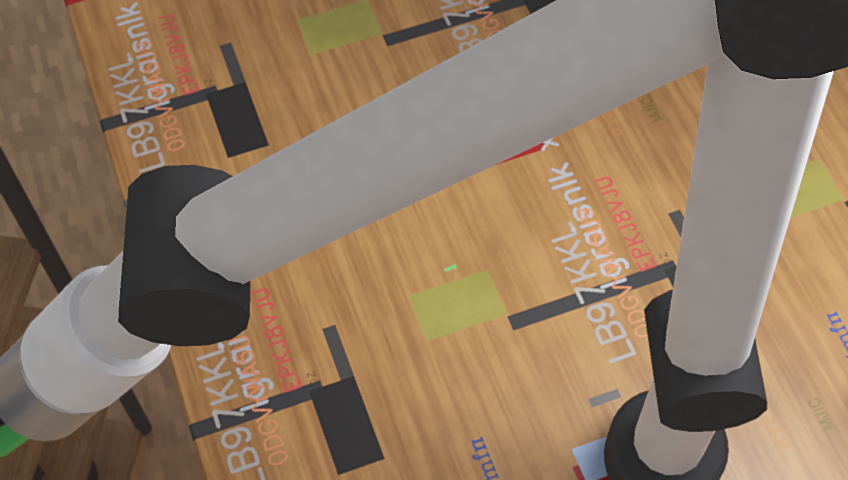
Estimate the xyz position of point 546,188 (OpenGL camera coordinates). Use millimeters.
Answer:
(90, 38, -950)

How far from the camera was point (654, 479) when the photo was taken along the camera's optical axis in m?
0.803

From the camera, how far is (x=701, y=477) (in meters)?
0.803

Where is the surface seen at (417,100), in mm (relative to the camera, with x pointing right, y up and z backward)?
(-2, 52, -484)

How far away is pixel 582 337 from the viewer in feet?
2.920

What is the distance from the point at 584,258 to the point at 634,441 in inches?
6.19

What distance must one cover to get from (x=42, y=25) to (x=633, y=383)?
1.482m

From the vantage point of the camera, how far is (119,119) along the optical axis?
98.6 centimetres

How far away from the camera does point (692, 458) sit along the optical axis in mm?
783

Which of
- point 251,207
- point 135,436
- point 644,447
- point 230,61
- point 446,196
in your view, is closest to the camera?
point 251,207

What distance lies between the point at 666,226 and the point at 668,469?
0.205 metres

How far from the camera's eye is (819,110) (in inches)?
18.91

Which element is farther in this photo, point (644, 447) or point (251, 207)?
point (644, 447)

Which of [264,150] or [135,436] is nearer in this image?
[264,150]

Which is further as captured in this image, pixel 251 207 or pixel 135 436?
pixel 135 436

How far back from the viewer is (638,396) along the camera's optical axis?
832mm

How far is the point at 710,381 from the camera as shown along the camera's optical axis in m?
0.667

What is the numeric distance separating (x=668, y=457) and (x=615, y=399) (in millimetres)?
92

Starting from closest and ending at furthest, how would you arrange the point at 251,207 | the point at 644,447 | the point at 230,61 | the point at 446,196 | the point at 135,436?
the point at 251,207 → the point at 644,447 → the point at 446,196 → the point at 230,61 → the point at 135,436

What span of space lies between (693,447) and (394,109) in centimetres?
36.4

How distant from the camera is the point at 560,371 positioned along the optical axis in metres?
0.878

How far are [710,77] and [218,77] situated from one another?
59.6cm

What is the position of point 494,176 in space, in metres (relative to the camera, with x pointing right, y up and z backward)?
(0.052, 0.047, -0.956)
